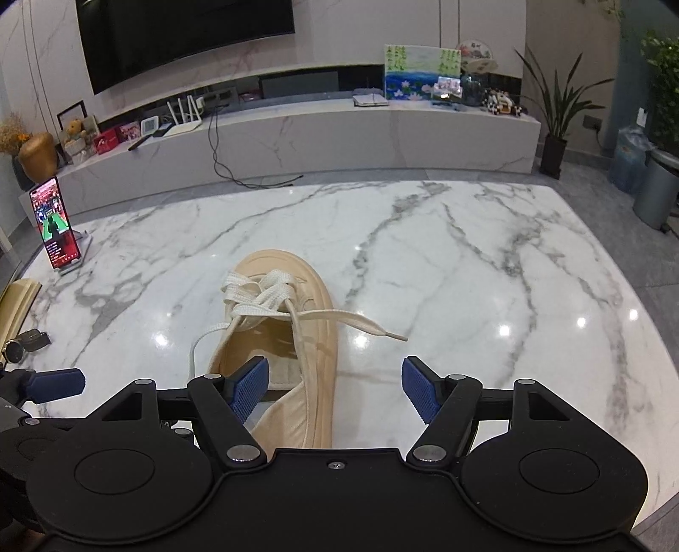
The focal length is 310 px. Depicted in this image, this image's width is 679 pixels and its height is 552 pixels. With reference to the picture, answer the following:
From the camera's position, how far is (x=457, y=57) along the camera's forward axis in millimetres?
1181

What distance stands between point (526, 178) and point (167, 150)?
183.5cm

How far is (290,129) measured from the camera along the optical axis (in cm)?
130.7

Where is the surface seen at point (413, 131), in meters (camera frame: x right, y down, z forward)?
(0.350, -0.703, 1.303)

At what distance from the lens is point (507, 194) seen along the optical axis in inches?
19.35

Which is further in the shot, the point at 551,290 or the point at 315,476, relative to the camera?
the point at 551,290

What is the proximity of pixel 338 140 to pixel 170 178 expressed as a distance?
89.6cm

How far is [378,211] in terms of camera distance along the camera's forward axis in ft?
1.53

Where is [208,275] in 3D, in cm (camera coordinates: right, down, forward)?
(-16.9, -1.4, 39.4)

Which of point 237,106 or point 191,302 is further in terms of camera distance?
point 237,106

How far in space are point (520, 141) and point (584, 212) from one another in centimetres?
47.2

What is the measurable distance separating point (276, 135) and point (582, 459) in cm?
151.4

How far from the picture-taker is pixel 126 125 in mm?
1433

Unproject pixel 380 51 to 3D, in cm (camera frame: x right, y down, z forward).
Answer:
(20.8, -114.3, 123.4)

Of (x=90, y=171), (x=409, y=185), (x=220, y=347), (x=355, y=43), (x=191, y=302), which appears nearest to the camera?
(x=220, y=347)

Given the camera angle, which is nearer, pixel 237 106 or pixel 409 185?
pixel 409 185

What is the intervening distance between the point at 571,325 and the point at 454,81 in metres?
1.43

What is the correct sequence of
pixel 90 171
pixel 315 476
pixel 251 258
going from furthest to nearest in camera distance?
pixel 90 171
pixel 251 258
pixel 315 476

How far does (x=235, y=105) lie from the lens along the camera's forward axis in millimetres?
1415

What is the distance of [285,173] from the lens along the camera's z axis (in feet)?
4.80

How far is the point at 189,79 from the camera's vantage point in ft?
4.23

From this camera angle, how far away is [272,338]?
24.2 centimetres

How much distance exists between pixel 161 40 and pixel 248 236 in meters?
1.49
